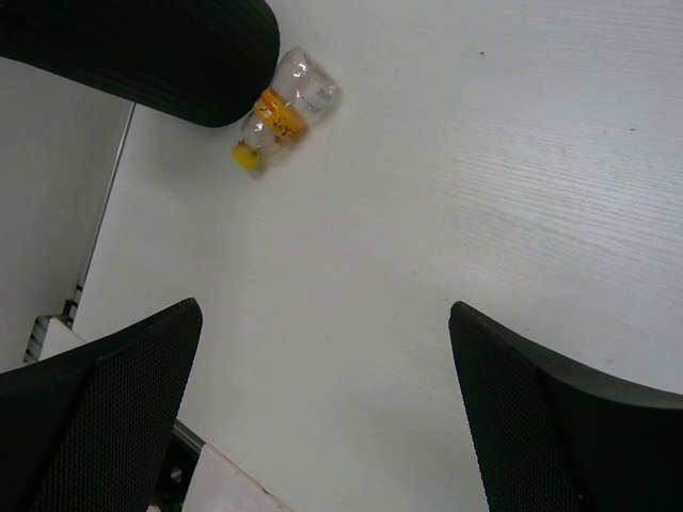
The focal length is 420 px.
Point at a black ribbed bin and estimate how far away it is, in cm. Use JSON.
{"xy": [190, 59], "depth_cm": 42.7}
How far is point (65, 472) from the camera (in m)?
0.079
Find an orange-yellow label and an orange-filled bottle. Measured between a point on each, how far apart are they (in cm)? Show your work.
Orange-yellow label: at (285, 122), depth ≈ 45.6 cm
Orange-filled bottle: at (302, 93), depth ≈ 45.2 cm
Gap across the image ≈ 3.5 cm
Depth gap = 45.6 - 45.2 = 0.4 cm
Total distance = sqrt(gap across the image^2 + depth gap^2) = sqrt(3.5^2 + 0.4^2) = 3.5 cm
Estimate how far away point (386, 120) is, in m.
0.444
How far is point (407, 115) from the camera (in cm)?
43.4
